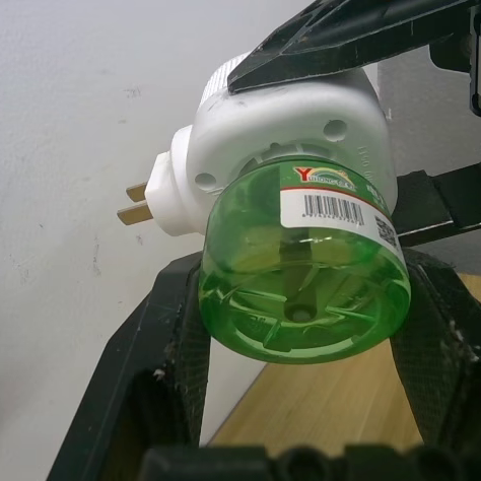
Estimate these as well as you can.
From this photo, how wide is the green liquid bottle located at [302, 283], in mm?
Just about 36mm.
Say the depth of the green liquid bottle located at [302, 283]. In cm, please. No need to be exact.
7cm from the camera.
